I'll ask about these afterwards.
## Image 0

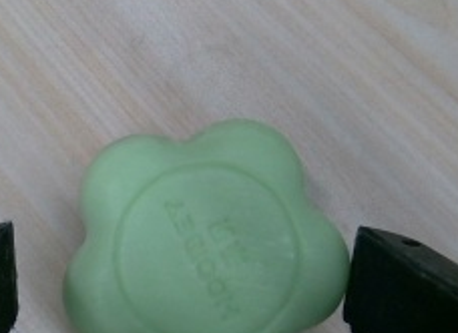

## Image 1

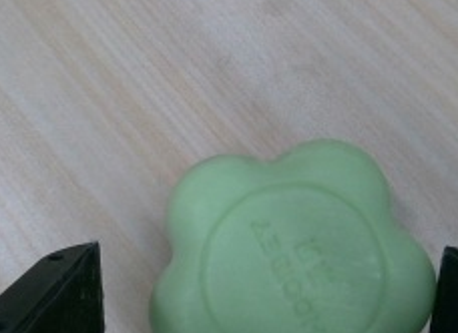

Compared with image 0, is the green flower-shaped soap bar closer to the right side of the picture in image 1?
yes
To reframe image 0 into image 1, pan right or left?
left
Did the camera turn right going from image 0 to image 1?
no
